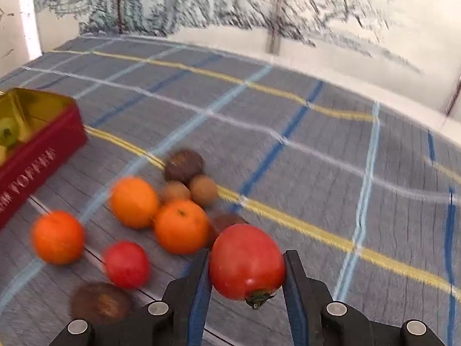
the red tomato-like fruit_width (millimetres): 32
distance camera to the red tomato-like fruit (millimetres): 103
